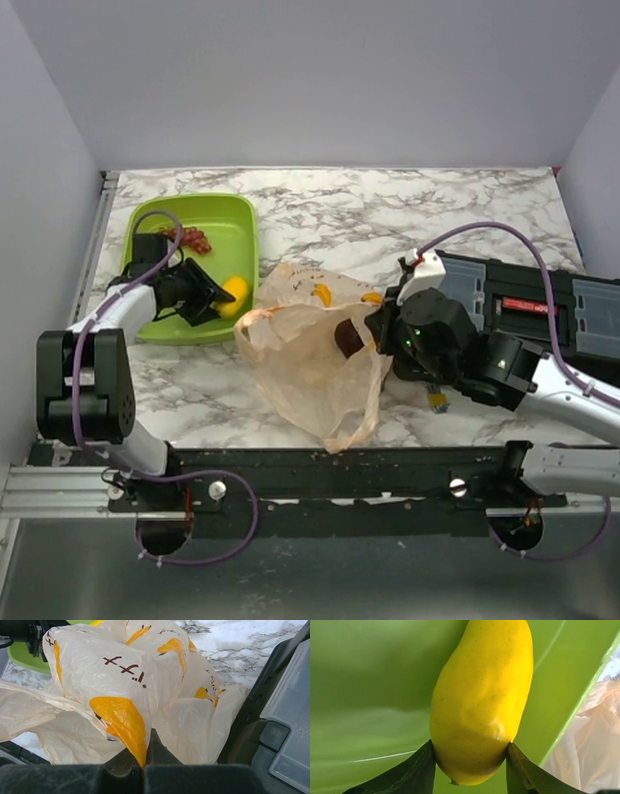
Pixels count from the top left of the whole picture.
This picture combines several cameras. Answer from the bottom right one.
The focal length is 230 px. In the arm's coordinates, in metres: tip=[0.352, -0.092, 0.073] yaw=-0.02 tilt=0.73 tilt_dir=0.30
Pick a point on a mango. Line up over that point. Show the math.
Mango: pixel (483, 686)
Going straight down, the gripper lands at: (471, 747)
Offset right in the picture ≈ 0.005 m
Offset up in the picture ≈ 0.046 m
Picture right, in the arm's axes = (cos(yaw), sin(yaw)) = (cos(-0.02), sin(-0.02)) = (1.000, -0.020)
Picture up, in the arm's axes = (-sin(yaw), cos(yaw)) = (0.020, 1.000)
Move = offset right × picture right + offset up × picture up = 0.005 × (1.000, -0.020) + 0.046 × (0.020, 1.000) = (0.006, 0.046) m
Goal = tip + move = (0.352, -0.092) + (0.006, 0.046) = (0.358, -0.046) m
Distance to move = √(0.006² + 0.046²) = 0.046 m
Lined up already (within 0.02 m)? 0.046 ≥ 0.02, so no
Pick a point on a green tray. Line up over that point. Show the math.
Green tray: pixel (361, 662)
Going straight down, the gripper lands at: (471, 747)
Offset right in the picture ≈ -0.036 m
Offset up in the picture ≈ 0.051 m
Picture right, in the arm's axes = (cos(yaw), sin(yaw)) = (cos(-0.02), sin(-0.02)) = (1.000, -0.020)
Picture up, in the arm's axes = (-sin(yaw), cos(yaw)) = (0.020, 1.000)
Move = offset right × picture right + offset up × picture up = -0.036 × (1.000, -0.020) + 0.051 × (0.020, 1.000) = (-0.035, 0.052) m
Goal = tip + move = (0.352, -0.092) + (-0.035, 0.052) = (0.317, -0.040) m
Distance to move = √((-0.035)² + 0.052²) = 0.063 m
Lined up already (within 0.02 m)? 0.063 ≥ 0.02, so no
